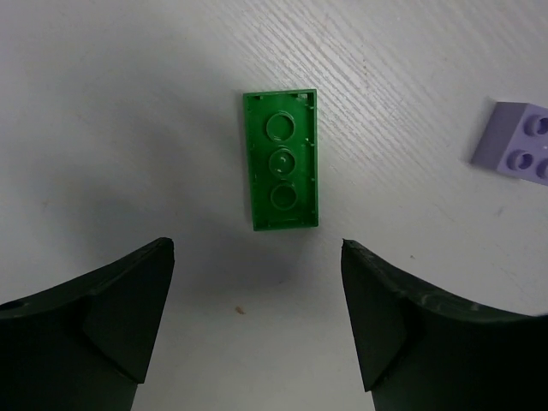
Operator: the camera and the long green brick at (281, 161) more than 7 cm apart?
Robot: yep
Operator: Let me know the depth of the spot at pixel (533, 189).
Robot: ~17.9 cm
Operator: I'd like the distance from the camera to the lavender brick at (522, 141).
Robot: ~15.0 cm
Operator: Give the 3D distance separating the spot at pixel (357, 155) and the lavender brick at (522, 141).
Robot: ~7.3 cm
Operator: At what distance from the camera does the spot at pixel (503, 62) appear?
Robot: ~15.7 cm
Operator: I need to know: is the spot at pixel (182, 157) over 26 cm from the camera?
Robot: nope
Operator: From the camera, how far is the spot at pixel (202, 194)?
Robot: ~17.0 cm
